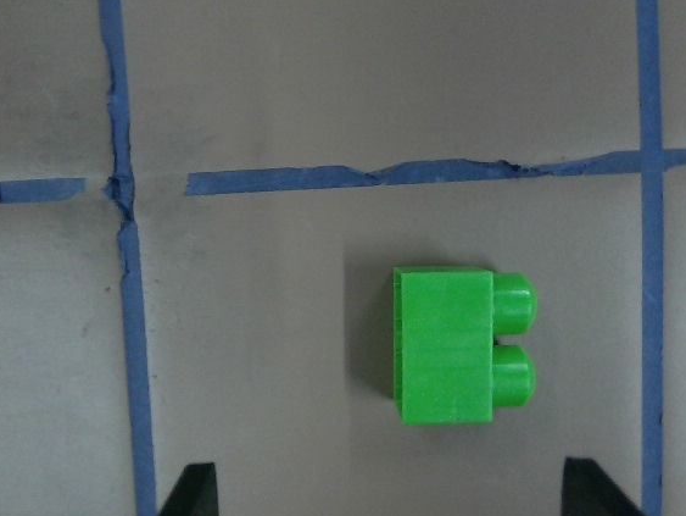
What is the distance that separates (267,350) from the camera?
0.856ft

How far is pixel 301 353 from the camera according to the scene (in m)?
0.261

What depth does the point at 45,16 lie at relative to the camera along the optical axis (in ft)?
0.821

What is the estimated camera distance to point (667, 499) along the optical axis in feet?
0.874

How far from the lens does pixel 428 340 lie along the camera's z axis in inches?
8.92

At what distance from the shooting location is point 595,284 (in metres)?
0.260

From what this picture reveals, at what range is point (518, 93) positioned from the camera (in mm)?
254

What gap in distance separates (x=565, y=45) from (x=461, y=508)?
21.7 centimetres

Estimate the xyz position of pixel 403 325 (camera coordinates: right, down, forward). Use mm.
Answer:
(24, 27, 227)

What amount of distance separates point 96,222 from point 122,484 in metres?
0.123

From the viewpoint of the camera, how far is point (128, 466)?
265mm

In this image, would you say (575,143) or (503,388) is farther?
(575,143)

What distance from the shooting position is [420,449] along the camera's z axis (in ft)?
0.868

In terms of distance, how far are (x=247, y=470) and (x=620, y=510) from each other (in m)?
0.187

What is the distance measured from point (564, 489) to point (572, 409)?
132 mm

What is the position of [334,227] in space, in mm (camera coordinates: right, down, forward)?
(-4, -14, 257)

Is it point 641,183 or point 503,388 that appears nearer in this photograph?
point 503,388

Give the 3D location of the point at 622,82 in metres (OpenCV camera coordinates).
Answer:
(0.125, -0.078, 0.254)

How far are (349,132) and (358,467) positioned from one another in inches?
6.11

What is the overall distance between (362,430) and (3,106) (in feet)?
0.716
